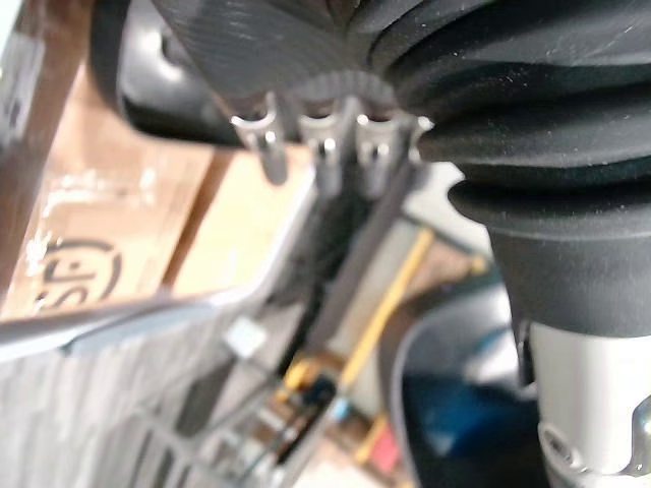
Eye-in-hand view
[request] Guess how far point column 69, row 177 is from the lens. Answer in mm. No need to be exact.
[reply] 234 millimetres.
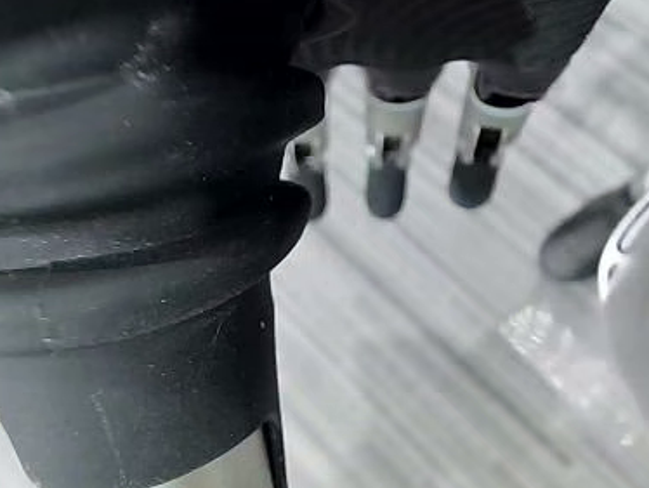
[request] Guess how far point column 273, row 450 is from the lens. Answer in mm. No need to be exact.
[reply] 80 millimetres.
